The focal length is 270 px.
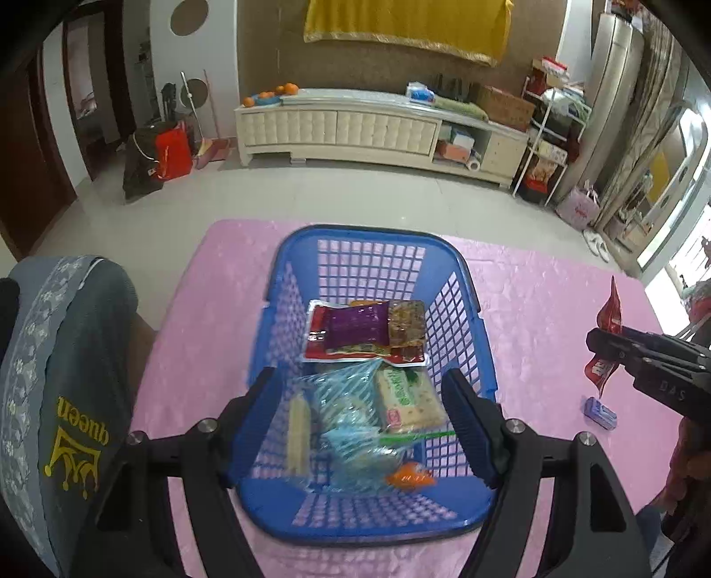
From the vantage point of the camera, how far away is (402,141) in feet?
4.372

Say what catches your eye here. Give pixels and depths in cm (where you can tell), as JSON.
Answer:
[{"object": "grey cloth", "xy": [85, 378]}, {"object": "purple packet", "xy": [356, 327], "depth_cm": 30.6}, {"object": "cracker pack", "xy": [407, 400], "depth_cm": 23.9}, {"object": "small blue packet", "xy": [600, 412]}]

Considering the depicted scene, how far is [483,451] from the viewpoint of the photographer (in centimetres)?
6.7

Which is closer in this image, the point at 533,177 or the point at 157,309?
the point at 157,309

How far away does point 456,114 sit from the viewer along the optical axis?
3.859ft

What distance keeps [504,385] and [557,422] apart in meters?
0.110

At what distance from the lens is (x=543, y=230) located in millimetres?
1343

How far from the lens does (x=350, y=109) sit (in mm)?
1174

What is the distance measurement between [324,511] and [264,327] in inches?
5.81

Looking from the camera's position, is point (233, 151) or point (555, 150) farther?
point (233, 151)

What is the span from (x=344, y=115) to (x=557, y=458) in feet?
5.043

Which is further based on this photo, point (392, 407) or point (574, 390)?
point (574, 390)

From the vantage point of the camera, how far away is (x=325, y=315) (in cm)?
32.0

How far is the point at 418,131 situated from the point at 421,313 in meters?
1.372

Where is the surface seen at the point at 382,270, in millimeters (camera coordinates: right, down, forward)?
(25, -30, 298)

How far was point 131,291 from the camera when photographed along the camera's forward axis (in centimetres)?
47.5

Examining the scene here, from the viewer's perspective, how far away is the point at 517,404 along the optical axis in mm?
296

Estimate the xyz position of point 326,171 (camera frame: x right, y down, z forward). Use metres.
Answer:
(-0.184, -0.713, 1.404)
